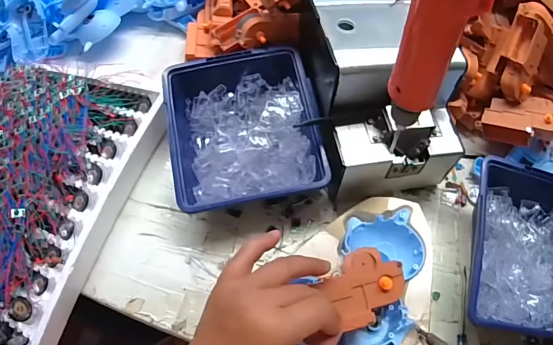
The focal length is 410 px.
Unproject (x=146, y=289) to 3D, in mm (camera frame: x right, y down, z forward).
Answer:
(-132, 113, 388)

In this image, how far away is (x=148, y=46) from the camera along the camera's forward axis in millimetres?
551

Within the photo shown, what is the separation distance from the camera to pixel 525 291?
0.340 meters

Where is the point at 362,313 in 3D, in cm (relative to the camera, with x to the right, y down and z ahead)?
(6.7, 10.7, 30.0)

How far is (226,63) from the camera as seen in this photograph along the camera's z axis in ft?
1.400

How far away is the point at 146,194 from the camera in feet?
1.428

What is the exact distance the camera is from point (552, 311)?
1.070 feet

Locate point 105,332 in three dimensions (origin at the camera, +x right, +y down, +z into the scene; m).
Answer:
(-0.522, 0.459, 1.095)

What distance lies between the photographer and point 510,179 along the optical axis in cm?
37.5

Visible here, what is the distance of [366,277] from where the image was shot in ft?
1.019

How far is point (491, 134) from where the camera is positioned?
422mm

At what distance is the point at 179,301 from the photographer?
0.375 meters
